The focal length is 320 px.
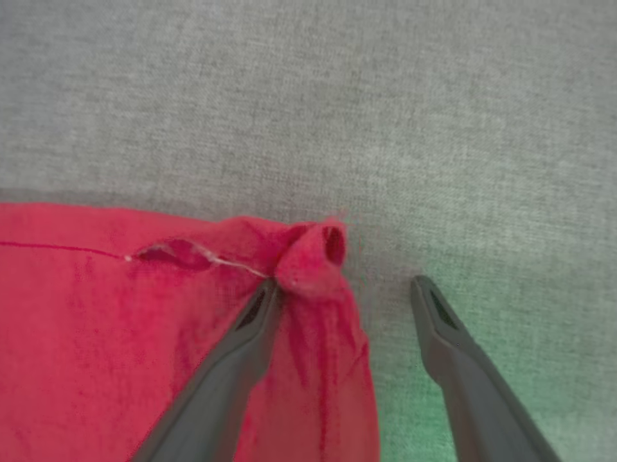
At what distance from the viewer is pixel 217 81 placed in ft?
0.399

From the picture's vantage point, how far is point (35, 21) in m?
0.131

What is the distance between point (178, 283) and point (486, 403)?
0.087 metres

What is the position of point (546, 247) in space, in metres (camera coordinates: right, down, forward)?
(0.086, 0.006, 0.106)

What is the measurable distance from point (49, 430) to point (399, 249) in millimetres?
123

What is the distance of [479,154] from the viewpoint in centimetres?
11.1

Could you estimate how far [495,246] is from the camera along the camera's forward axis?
10.7 centimetres

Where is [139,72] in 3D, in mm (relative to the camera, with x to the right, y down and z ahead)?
(-64, -61, 125)

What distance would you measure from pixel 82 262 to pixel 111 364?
0.033 metres

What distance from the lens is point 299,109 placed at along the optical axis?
0.118 metres

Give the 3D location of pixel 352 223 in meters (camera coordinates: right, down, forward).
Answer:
(0.016, -0.003, 0.112)

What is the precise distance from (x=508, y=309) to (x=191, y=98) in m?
0.139

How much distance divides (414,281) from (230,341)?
0.191ft

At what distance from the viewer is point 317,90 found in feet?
0.388

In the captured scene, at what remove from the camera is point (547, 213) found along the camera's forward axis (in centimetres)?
10.7

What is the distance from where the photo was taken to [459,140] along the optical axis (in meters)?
0.112

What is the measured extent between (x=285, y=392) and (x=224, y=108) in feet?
0.330

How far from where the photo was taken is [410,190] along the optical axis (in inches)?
4.40
